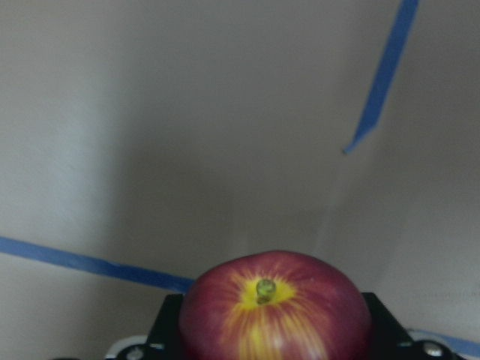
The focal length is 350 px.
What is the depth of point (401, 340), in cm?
11.2
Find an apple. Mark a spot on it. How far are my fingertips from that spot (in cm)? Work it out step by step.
Where the fingertips would meet: at (268, 306), depth ≈ 16.0 cm
Apple: at (272, 305), depth ≈ 11.9 cm
Forward = object depth - fingertip depth = 11.9 - 16.0 = -4.1 cm
Right of the fingertips ≈ -0.2 cm
Down from the fingertips ≈ -1.5 cm
Straight-line distance = sqrt(forward^2 + right^2 + down^2) = sqrt((-4.1)^2 + (-0.2)^2 + (-1.5)^2) = 4.4 cm
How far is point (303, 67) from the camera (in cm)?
18.5
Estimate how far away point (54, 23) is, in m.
0.18
